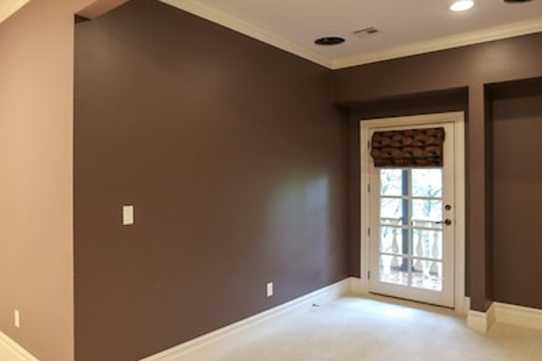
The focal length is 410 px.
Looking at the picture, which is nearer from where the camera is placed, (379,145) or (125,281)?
(125,281)

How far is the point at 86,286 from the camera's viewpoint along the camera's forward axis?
243 cm

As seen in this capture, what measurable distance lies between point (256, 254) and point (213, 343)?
859 mm

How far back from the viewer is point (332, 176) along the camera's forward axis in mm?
4895

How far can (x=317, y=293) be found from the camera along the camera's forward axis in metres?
4.57

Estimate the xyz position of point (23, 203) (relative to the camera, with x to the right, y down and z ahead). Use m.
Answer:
(-1.80, 0.17, 2.84)

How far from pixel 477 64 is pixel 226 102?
7.98ft

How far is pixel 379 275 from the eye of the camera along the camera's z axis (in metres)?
5.07

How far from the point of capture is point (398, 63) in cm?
447

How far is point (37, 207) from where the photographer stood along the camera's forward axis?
2678 mm

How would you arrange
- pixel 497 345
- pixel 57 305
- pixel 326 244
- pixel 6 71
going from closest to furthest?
pixel 57 305, pixel 6 71, pixel 497 345, pixel 326 244

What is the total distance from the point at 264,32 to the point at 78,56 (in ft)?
6.12

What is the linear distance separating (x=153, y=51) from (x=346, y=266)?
11.6ft

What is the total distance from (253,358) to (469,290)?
251 centimetres

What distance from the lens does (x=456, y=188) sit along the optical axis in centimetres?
459

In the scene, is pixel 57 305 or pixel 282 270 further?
pixel 282 270

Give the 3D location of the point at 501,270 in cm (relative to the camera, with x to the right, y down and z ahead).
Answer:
(229, 90, 433)

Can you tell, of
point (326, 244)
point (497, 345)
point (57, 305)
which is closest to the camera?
point (57, 305)

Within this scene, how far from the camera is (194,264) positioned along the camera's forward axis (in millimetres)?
3111

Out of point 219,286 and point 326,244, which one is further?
point 326,244

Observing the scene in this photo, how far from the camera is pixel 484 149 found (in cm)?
405

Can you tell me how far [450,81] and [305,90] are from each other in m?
1.40

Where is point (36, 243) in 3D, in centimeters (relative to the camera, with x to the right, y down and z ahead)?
(-162, 43, 270)
